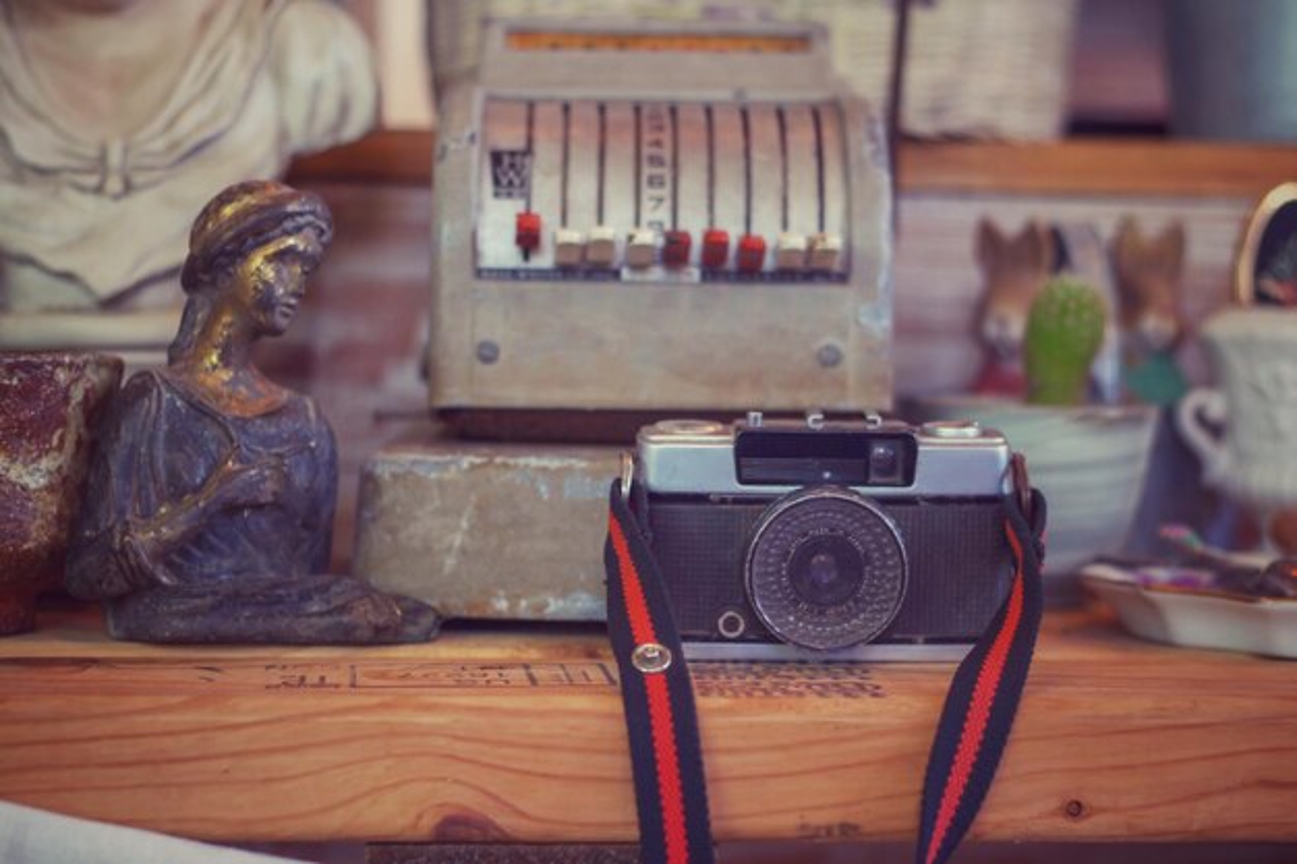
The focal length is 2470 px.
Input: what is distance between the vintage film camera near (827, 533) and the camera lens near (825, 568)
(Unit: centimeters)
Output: 1.0 cm
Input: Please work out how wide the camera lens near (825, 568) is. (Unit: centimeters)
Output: 4.7 cm
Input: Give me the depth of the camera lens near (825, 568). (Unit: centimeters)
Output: 71.9 cm
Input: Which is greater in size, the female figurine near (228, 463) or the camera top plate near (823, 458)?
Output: The female figurine
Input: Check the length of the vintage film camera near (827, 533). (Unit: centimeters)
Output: 10.8 cm
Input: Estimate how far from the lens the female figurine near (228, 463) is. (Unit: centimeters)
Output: 74.1 cm
